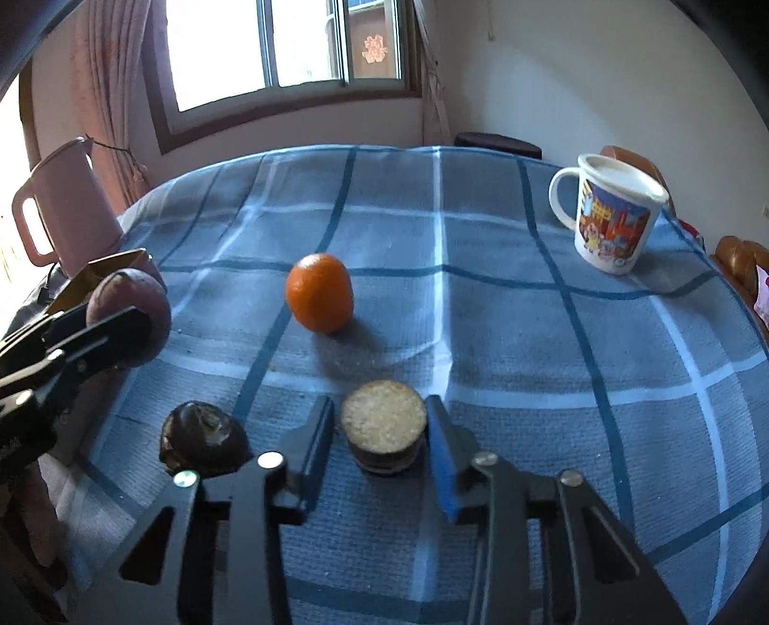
If the robot picked up the printed mug, it would carry it to the round brown cake-like disc by moving it to the left in the frame.
The printed mug, as compared with the orange @ <320, 299>, is found further to the right in the image.
Sliding the round brown cake-like disc over to the orange @ <320, 299> would move it in the image in this vertical direction: up.
The round brown cake-like disc is the target; the vertical direction the printed mug needs to travel in the image is down.
toward the round brown cake-like disc, the camera-relative depth direction for the printed mug: closer
depth from camera, the round brown cake-like disc vs the orange @ <320, 299>: closer
